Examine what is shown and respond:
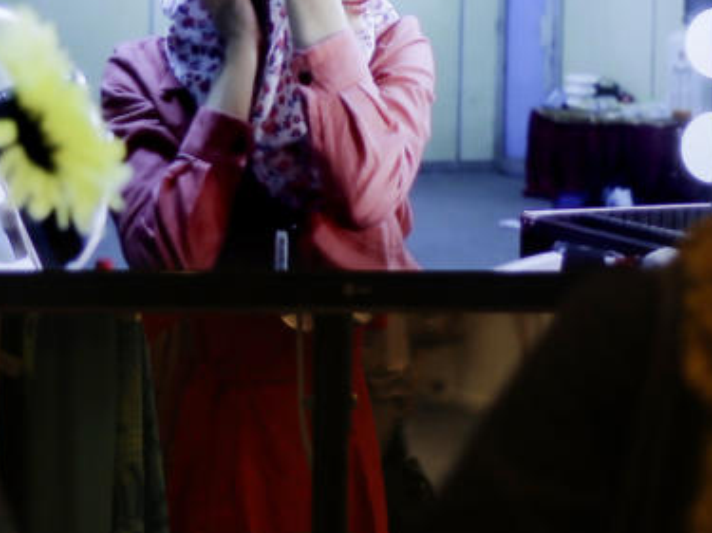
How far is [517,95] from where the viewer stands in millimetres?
2717

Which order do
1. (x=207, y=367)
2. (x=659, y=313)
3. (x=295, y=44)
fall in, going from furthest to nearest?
(x=207, y=367) > (x=295, y=44) > (x=659, y=313)

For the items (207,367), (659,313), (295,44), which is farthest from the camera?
(207,367)

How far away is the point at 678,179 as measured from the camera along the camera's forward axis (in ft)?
9.30

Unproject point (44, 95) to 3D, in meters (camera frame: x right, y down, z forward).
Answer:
(-0.43, -0.24, 2.58)

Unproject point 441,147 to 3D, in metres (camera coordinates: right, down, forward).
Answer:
(0.12, -0.17, 2.70)

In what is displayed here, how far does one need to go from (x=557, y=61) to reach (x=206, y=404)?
2.95ft

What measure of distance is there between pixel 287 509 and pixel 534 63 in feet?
3.09

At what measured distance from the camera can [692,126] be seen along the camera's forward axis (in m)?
2.82

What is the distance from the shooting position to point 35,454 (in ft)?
9.30

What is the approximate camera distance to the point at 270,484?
3211 mm

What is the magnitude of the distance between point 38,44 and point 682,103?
3.15 feet

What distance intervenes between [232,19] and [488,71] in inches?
15.6

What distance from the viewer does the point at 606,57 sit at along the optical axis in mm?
2764

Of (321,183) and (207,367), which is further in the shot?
(207,367)

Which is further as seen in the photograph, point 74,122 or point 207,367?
point 207,367

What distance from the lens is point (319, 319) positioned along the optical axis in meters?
2.75

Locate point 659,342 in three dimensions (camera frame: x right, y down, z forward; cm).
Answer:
(20, 5, 127)

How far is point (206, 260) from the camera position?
2.62 metres

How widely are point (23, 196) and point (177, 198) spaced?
0.21 meters

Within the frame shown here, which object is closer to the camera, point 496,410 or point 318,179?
point 496,410

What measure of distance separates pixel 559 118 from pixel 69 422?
86 cm

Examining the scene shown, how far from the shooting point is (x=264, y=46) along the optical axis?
2588 mm
